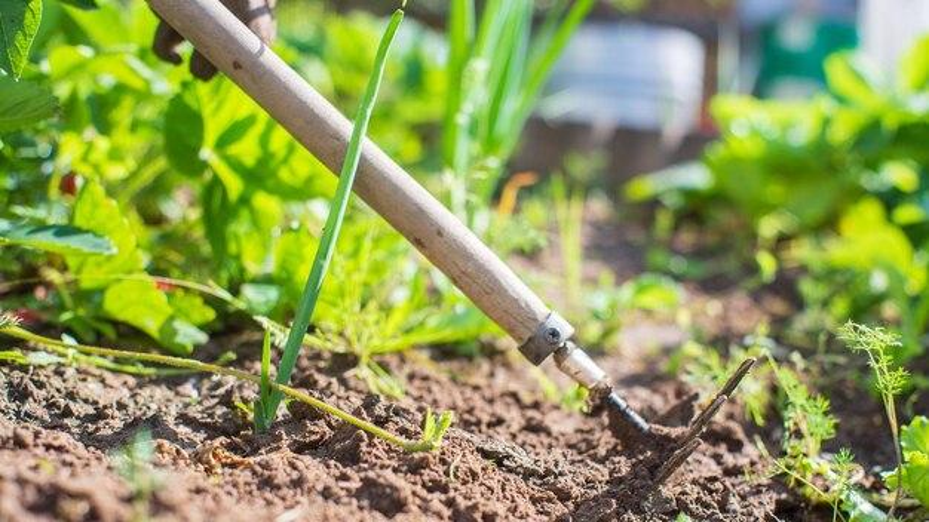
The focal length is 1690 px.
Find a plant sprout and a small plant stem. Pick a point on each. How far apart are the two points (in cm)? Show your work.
Plant sprout: pixel (882, 377), depth ≈ 117.5 cm
Small plant stem: pixel (333, 223), depth ≈ 115.7 cm
Gap in the image plane ≈ 39.5 cm
Depth gap = 117.5 - 115.7 = 1.8 cm
Total distance = √(gap in the image plane² + depth gap²) = √(39.5² + 1.8²) = 39.5 cm
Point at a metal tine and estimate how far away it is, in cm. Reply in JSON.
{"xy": [719, 401], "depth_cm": 116.9}
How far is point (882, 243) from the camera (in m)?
1.682
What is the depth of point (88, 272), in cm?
133.2
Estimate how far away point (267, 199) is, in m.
1.463
